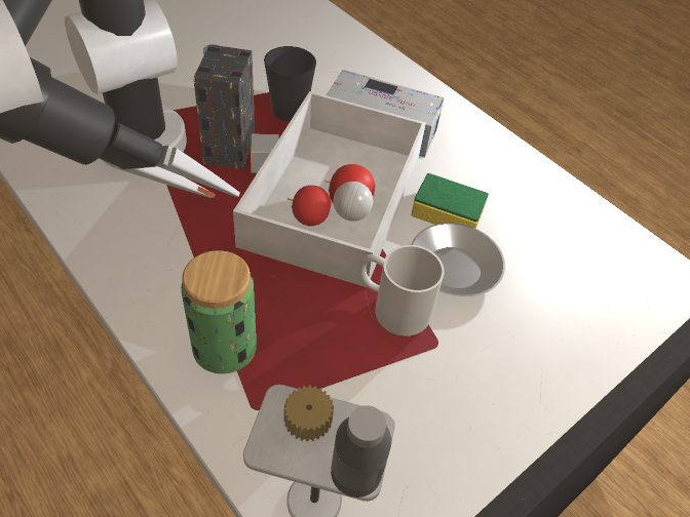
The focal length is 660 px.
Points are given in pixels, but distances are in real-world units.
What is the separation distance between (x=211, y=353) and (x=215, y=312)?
3.28 inches

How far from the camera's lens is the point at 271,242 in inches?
36.33

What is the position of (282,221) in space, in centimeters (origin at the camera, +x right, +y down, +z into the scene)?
(-9.4, -5.7, 99.4)

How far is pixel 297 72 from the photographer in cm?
114.9

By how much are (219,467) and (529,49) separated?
2.34 meters

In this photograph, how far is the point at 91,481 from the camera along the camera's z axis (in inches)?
54.80

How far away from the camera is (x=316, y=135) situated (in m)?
1.13

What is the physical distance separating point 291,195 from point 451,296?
29.8 centimetres

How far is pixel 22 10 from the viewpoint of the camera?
624 millimetres

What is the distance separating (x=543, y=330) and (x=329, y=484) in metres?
0.45

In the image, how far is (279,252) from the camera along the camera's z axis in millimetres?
934

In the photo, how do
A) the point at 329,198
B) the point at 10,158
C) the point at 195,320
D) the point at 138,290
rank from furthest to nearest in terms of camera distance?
the point at 10,158
the point at 329,198
the point at 138,290
the point at 195,320

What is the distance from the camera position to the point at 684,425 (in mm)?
1580

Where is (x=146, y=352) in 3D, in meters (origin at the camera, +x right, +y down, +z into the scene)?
(-0.251, 0.119, 0.836)

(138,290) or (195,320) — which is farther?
(138,290)

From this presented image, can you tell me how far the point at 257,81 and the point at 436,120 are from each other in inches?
13.72

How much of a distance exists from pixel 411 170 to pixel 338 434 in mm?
605

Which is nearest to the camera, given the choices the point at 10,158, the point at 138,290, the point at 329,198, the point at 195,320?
the point at 195,320

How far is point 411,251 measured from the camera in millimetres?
861

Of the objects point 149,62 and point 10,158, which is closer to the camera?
point 149,62

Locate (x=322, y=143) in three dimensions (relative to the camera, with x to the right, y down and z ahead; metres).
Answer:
(-0.037, -0.196, 1.118)

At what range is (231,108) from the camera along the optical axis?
973 mm
